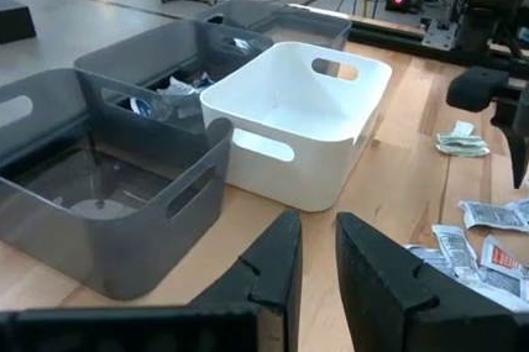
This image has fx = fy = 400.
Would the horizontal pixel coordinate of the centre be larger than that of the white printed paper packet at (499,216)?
No
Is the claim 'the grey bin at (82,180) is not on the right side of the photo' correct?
Yes
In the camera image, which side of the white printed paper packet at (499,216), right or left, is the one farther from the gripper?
Right
